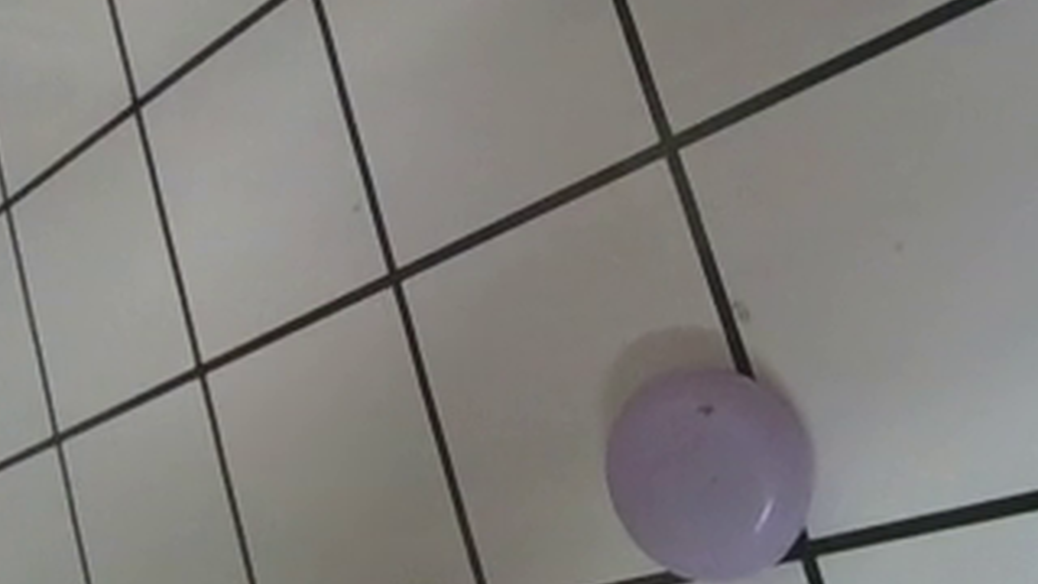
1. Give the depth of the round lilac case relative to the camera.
roughly 287 millimeters
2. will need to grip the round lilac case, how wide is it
roughly 46 millimeters
